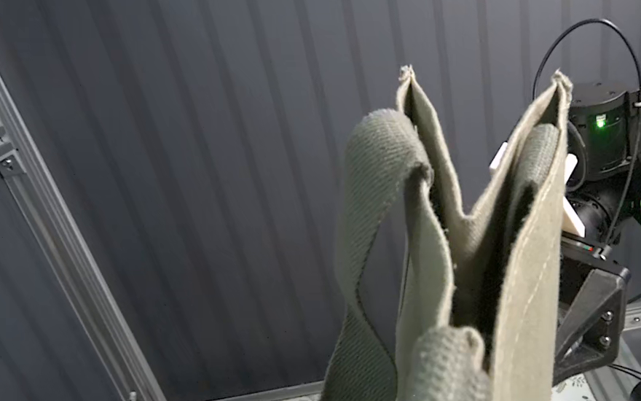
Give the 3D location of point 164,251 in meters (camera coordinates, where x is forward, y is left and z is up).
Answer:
(0.810, 0.216, -0.072)

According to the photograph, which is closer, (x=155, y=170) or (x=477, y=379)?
(x=477, y=379)

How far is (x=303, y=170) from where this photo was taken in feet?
2.40

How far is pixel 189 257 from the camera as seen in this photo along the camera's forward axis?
810mm

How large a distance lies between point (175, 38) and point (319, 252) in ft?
1.08

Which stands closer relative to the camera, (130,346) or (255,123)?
(255,123)

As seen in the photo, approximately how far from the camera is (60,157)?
764 millimetres

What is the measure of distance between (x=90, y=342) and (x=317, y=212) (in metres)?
0.39

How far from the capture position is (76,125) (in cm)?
74.4

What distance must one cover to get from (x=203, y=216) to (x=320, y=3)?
33.2 centimetres

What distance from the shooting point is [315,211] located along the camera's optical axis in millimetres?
754

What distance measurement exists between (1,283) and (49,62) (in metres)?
0.26

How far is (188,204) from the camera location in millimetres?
773

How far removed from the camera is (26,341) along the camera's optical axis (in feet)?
2.40

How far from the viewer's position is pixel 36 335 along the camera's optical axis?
745 millimetres

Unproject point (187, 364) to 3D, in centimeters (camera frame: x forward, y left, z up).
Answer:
(89.9, 20.8, -25.8)

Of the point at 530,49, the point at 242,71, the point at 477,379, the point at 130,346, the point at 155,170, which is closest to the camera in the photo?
the point at 477,379

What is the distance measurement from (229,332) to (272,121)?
13.85 inches

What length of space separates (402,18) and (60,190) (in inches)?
20.29

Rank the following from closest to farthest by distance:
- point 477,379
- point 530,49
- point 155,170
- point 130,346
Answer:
point 477,379 < point 530,49 < point 155,170 < point 130,346

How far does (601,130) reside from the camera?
32.9cm

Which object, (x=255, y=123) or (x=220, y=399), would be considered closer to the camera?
(x=255, y=123)

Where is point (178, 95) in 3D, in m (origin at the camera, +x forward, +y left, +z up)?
(0.709, 0.171, 0.126)
